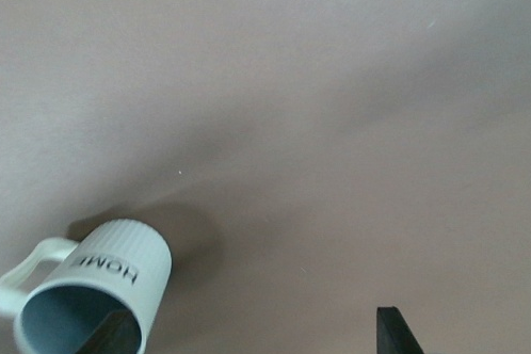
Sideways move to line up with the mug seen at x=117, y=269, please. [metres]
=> left: 0.105 metres
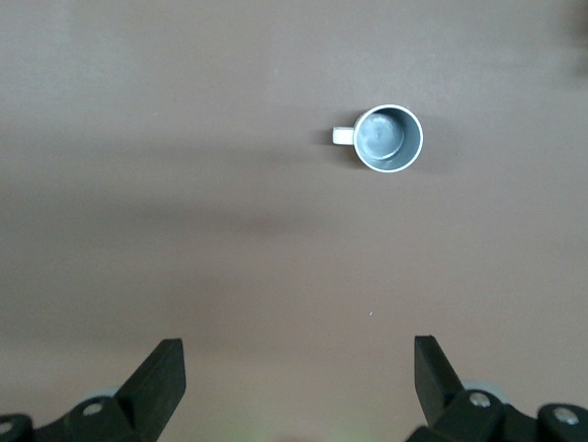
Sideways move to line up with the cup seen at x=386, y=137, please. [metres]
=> right: 0.100 metres
